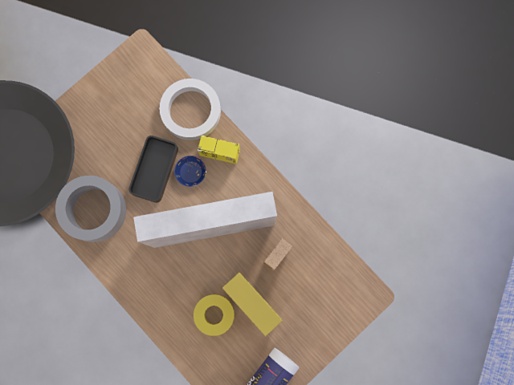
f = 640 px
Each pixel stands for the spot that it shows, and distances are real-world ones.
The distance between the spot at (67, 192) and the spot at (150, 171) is 14.7 cm.
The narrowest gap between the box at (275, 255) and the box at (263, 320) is 4.1 cm.
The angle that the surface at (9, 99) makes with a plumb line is 56°.
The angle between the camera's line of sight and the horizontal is 82°.
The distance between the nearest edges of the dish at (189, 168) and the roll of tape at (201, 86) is 3.0 cm.
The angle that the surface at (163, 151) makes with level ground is 0°.
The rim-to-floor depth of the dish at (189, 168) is 1.0 cm.
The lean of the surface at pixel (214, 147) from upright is 90°.
